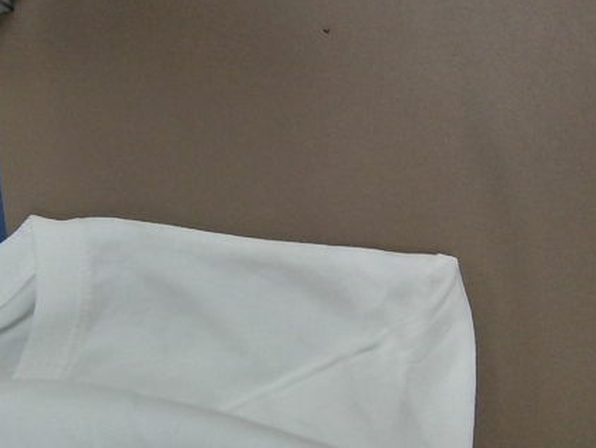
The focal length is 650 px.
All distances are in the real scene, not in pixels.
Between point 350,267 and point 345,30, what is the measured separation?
4.55 inches

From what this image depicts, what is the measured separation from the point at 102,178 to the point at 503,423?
8.77 inches

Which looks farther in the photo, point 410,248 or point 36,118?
point 36,118

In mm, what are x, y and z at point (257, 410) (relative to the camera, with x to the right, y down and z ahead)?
(-18, 86, 306)

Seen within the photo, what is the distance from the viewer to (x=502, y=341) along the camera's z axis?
29.1 cm

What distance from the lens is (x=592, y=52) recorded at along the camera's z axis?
0.962ft

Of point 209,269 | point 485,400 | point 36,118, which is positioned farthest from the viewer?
point 36,118

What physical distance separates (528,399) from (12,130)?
28.4 centimetres

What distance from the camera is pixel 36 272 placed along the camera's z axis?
0.328m

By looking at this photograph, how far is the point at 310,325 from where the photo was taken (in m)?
0.304

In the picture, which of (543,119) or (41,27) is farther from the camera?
(41,27)

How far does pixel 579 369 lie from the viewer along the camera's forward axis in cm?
28.4

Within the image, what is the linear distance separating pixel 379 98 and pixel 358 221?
6.0cm

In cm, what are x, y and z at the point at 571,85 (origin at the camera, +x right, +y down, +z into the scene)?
(12.6, -6.4, 29.4)

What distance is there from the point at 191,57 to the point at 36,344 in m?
0.160

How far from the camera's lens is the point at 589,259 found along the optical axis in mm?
287

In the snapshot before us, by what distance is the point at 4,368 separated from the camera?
331 millimetres

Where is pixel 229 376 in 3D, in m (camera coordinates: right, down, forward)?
(-0.032, 0.071, 0.309)

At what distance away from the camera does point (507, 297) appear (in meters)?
0.292

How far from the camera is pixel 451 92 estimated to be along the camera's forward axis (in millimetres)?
304

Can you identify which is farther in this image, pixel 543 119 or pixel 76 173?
pixel 76 173

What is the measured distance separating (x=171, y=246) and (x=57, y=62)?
0.115m

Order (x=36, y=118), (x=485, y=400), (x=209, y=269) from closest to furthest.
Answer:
(x=485, y=400) → (x=209, y=269) → (x=36, y=118)
